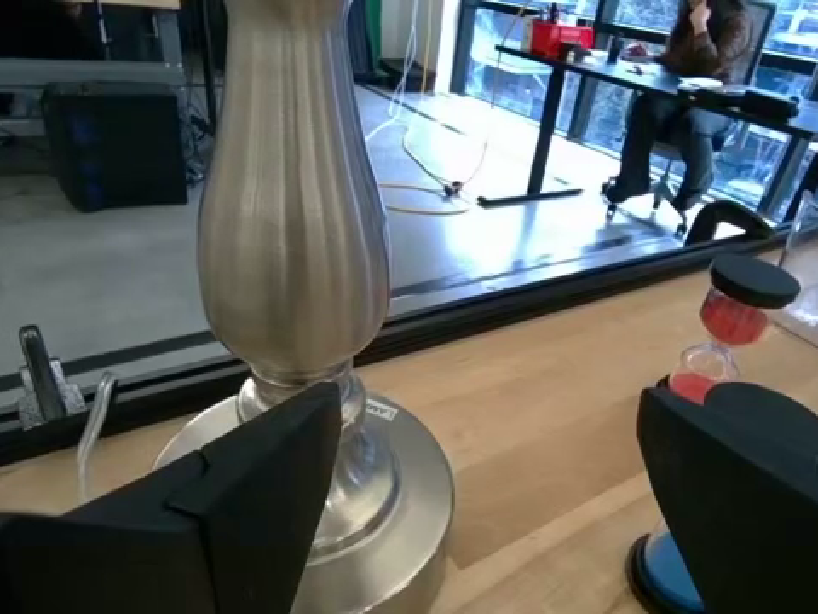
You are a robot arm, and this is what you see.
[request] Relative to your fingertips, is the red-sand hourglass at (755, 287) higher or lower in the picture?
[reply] Higher.
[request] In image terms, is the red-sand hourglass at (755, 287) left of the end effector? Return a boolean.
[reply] False
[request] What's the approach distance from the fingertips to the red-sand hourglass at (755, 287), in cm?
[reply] 17.9 cm.
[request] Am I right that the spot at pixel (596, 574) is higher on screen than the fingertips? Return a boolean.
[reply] False.
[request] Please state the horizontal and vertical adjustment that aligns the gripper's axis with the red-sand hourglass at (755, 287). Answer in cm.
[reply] Right: 15.7 cm, down: 3.0 cm.
